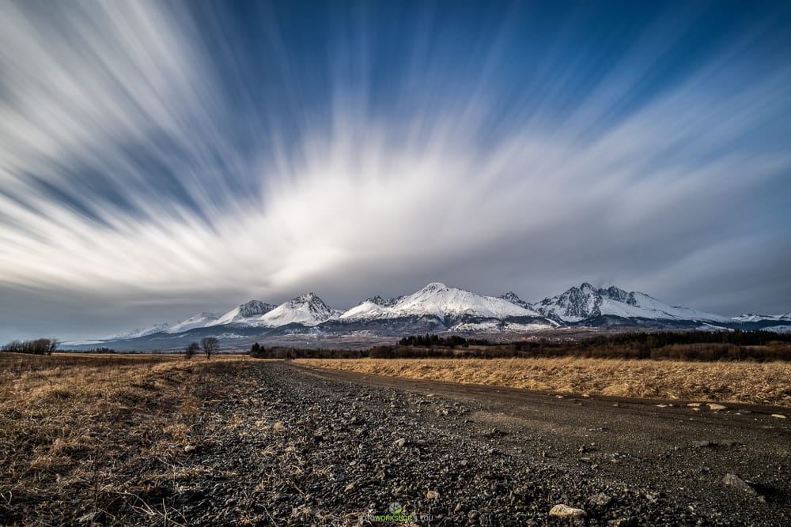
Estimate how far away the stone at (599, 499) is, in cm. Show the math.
Edge pixels: (590, 501), (612, 498)
Actual size: about 35.1 cm
Size in pixels = sqrt((612 - 590)^2 + (501 - 498)^2) = 22 px
Focal length: about 310 px
Depth = focal length * actual size / size in pixels = 310 * 35.1 / 22 = 494.6 cm
